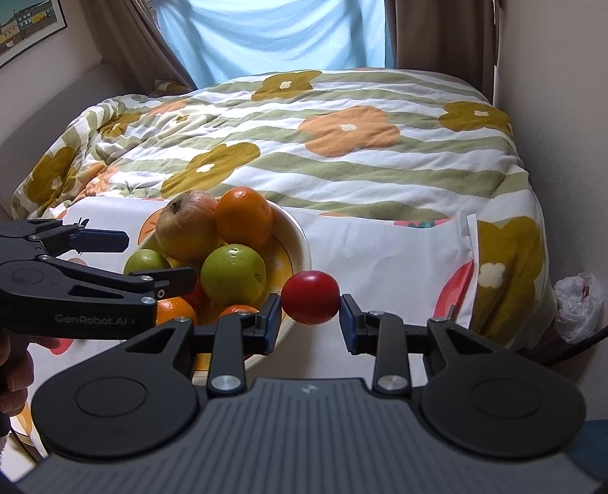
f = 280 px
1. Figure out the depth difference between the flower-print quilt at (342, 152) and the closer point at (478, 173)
6.0 in
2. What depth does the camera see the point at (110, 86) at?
50.1 in
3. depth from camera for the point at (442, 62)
39.7 in
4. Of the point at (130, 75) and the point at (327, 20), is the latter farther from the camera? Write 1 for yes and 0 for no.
0
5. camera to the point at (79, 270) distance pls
4.3 in
